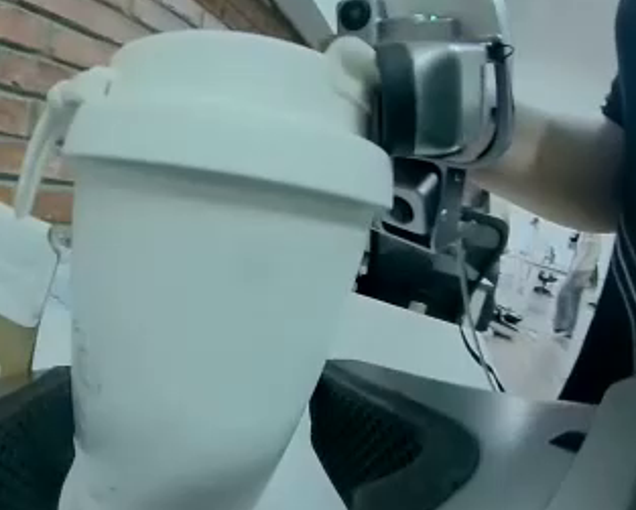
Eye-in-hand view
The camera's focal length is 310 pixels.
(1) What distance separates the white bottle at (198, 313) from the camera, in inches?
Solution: 2.0 inches
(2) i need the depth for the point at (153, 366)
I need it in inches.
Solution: 2.0 inches
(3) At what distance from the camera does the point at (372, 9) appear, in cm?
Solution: 13.9 centimeters
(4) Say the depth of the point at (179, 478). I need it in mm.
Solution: 64 millimeters
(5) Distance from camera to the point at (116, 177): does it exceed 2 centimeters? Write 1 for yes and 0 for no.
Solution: 1
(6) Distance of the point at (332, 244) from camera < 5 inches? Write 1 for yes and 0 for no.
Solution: 1
